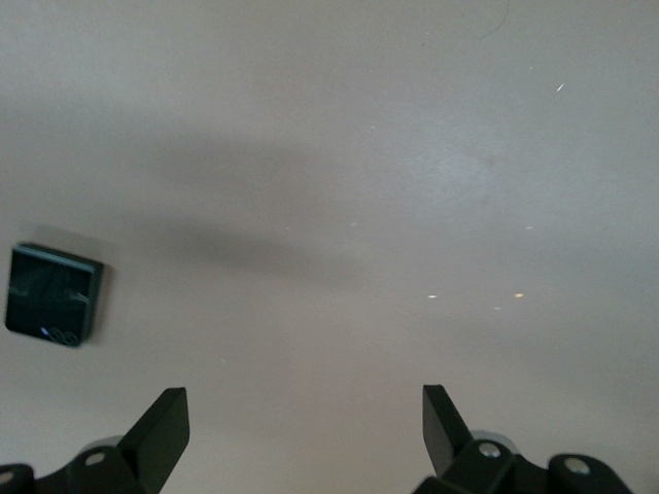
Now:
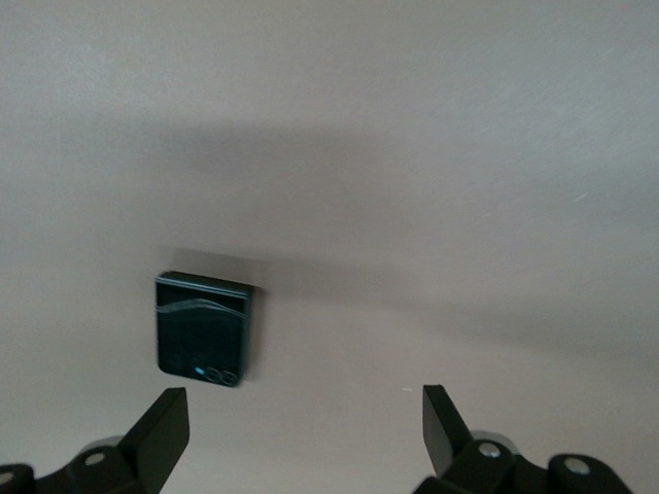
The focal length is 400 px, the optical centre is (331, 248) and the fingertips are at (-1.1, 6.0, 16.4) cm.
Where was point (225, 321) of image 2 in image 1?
[74, 290]
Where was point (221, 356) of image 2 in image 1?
[67, 320]
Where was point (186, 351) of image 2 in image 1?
[35, 313]
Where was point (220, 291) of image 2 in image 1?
[71, 264]
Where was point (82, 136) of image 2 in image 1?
out of view
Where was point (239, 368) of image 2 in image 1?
[81, 332]
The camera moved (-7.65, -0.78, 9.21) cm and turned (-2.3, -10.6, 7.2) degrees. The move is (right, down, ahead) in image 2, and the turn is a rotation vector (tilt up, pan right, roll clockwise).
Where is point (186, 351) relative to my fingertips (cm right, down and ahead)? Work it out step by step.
In image 1: (35, 313)
Lens distortion: small, but the shift is too small to rely on once the turn is undone
Depth by eye: about 30.5 cm
Right of the camera = (x - centre x) * depth / focal length = (186 - 331) * 30.5 / 400 = -11.1 cm
Down from the camera = (y - centre y) * depth / focal length = (351 - 248) * 30.5 / 400 = 7.9 cm
Offset = (right, down, depth) - fingertips = (-11.1, 7.9, 30.5) - (-1.1, 6.0, 16.4) = (-10.0, 1.9, 14.1) cm
Would closing now pinch that exact spot? no
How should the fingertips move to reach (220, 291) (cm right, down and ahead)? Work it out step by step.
In image 1: (71, 264)
Lens distortion: too large to triangulate
Depth by eye: about 28.8 cm
Right of the camera = (x - centre x) * depth / focal length = (220 - 331) * 28.8 / 400 = -8.0 cm
Down from the camera = (y - centre y) * depth / focal length = (291 - 248) * 28.8 / 400 = 3.1 cm
Offset = (right, down, depth) - fingertips = (-8.0, 3.1, 28.8) - (-1.1, 6.0, 16.4) = (-6.9, -2.9, 12.4) cm
Would closing now pinch that exact spot? no
